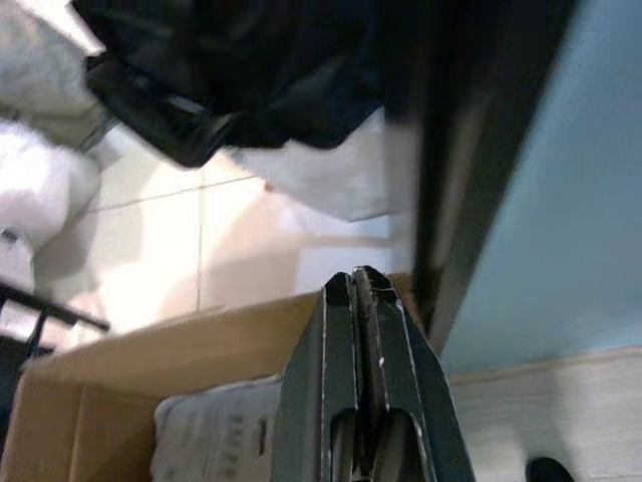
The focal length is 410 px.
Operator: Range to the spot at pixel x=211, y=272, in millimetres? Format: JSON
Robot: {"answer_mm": 899}
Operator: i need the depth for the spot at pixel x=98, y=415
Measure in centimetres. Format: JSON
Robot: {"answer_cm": 52.7}
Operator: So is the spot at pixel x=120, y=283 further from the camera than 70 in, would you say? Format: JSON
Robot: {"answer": false}
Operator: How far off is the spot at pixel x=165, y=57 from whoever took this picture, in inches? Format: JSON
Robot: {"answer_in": 16.7}
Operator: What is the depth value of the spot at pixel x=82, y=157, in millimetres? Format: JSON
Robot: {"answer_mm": 1026}
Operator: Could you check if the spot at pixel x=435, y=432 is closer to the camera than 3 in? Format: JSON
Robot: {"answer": true}
